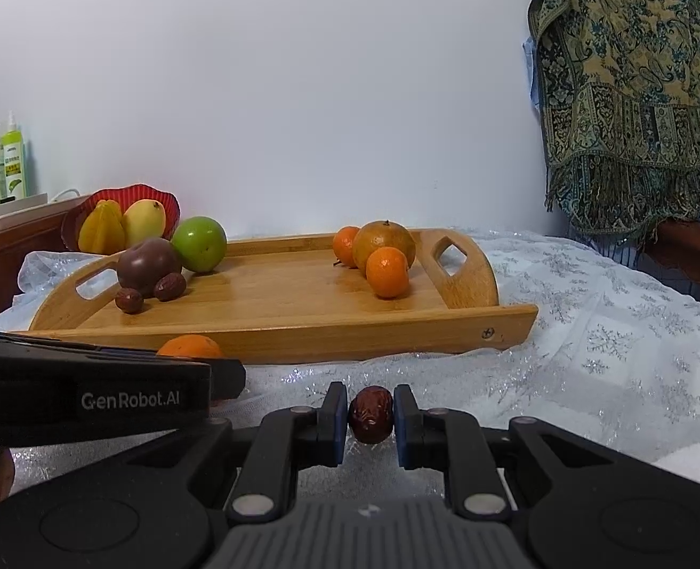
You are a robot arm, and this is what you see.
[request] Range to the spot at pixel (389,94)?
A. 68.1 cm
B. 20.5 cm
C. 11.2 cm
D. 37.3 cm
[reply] A.
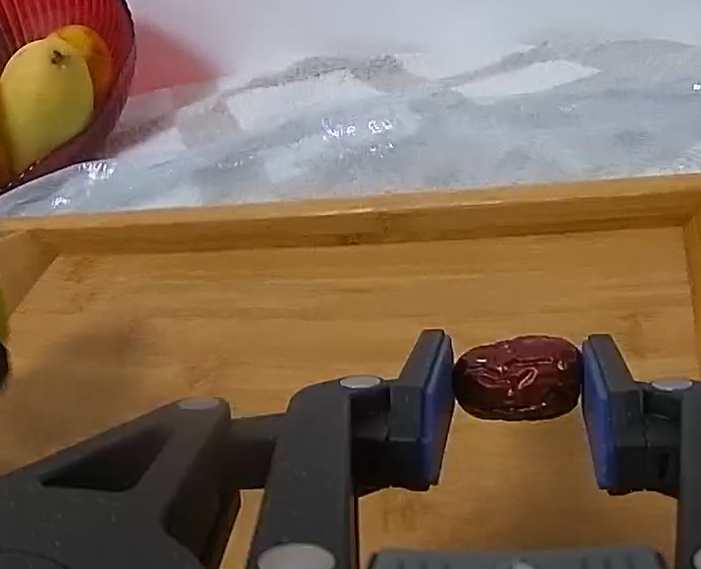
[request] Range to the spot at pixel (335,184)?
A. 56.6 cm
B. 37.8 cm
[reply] B.
